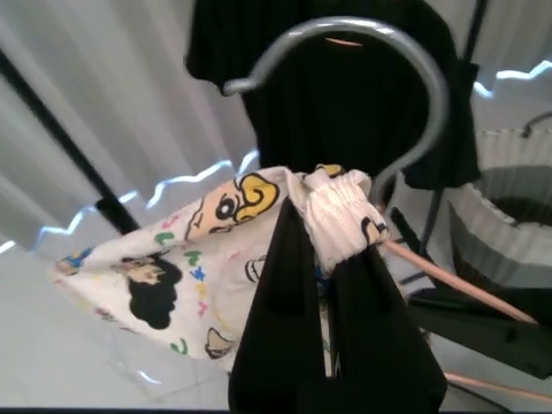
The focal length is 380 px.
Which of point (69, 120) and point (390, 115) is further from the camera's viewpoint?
point (69, 120)

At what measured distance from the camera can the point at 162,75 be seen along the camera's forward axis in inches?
49.59

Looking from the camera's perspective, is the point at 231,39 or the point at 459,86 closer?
the point at 459,86

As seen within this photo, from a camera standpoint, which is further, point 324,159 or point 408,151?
point 324,159

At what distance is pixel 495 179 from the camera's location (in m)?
1.122

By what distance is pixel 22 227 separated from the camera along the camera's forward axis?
152.3cm

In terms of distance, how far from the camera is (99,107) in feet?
4.156

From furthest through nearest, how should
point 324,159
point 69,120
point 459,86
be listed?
point 69,120 > point 324,159 > point 459,86

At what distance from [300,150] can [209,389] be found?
82.8 cm

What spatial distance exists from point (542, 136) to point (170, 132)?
122.5 centimetres

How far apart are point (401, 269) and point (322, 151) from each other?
712 millimetres

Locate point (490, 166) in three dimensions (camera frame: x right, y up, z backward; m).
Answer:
(0.630, 0.120, -1.074)

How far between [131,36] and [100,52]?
0.354 ft

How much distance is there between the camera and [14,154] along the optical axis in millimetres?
1315

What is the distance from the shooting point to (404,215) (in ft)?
4.524

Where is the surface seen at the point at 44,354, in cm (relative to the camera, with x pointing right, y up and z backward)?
(-81.1, -51.8, -129.9)

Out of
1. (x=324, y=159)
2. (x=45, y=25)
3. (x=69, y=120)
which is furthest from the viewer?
(x=69, y=120)

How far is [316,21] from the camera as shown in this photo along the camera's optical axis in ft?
1.618

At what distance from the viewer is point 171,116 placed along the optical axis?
1.405 m

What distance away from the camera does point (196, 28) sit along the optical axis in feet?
2.143

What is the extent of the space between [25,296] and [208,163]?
0.890 meters

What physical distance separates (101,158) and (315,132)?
3.399 ft

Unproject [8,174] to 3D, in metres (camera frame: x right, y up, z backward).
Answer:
(-0.956, 0.118, -1.333)
